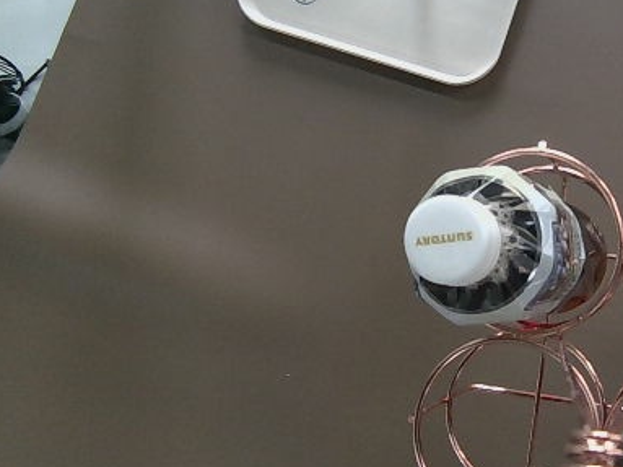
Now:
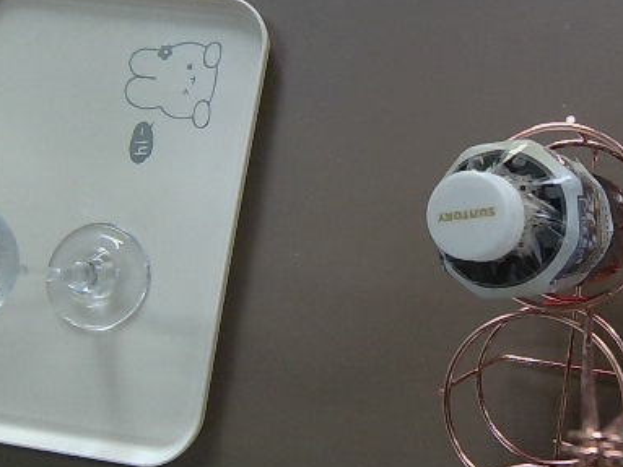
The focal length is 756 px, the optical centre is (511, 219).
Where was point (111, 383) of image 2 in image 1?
[423, 20]
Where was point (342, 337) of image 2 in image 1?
[620, 16]
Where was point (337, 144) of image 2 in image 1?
out of view
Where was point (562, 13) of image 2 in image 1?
out of view
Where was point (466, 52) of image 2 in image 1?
out of view
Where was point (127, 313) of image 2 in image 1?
out of view
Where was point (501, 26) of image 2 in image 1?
out of view
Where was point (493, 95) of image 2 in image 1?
out of view
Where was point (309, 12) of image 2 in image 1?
out of view
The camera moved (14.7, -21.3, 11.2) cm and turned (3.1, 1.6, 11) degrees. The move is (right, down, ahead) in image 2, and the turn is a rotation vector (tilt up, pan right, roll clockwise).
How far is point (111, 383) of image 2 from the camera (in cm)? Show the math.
In image 1: (423, 20)
Lens distortion: small
Without the rotation = (423, 20) rotated by (-3.1, -1.6, -11) degrees = (371, 84)
Disparity in y = 84 - 383 = -299 px
Pixels from centre = 84 - 219 = -135 px
Depth = (focal length * move down - pixels from centre * move ahead) / disparity = (756 * (-21.3) - (-135) * 11.2) / (-299) = (-16102.8 - (-1512)) / (-299) = -14590.8 / (-299) = 48.8 cm
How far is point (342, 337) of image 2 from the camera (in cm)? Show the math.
In image 1: (620, 16)
Lens distortion: small
Without the rotation = (620, 16) rotated by (-3.1, -1.6, -11) degrees = (561, 45)
Disparity in y = 45 - 337 = -292 px
Pixels from centre = 45 - 219 = -174 px
Depth = (focal length * move down - pixels from centre * move ahead) / disparity = (756 * (-21.3) - (-174) * 11.2) / (-292) = (-16102.8 - (-1948.8)) / (-292) = -14154 / (-292) = 48.5 cm
